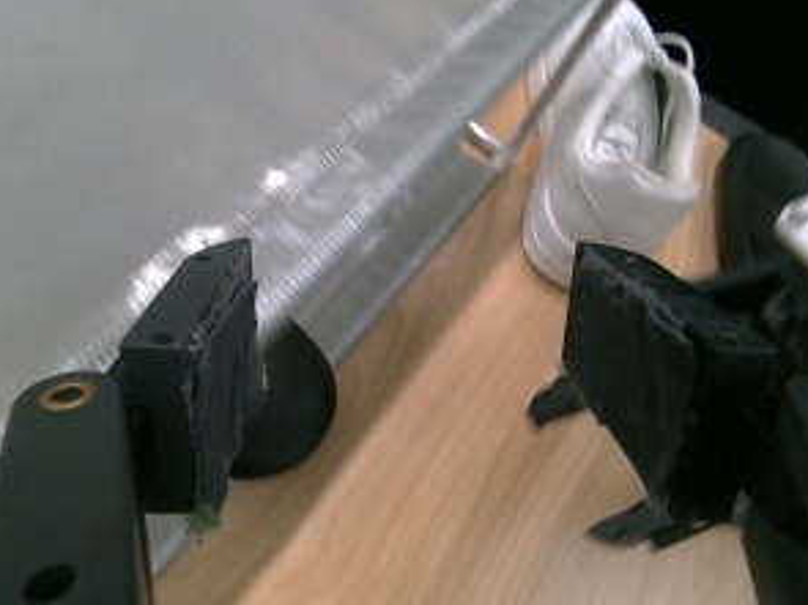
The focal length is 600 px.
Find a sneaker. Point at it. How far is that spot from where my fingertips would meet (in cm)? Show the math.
Where the fingertips would meet: at (406, 287), depth ≈ 11.2 cm
Sneaker: at (617, 187), depth ≈ 33.2 cm
Forward = object depth - fingertip depth = 33.2 - 11.2 = 22.0 cm
Right of the fingertips ≈ 13.8 cm
Down from the fingertips ≈ -5.2 cm
Distance = √(forward² + right² + down²) = √(22.0² + 13.8² + (-5.2)²) = 26.5 cm
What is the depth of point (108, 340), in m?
0.136
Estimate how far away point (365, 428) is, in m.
0.333
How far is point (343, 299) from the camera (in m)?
0.361
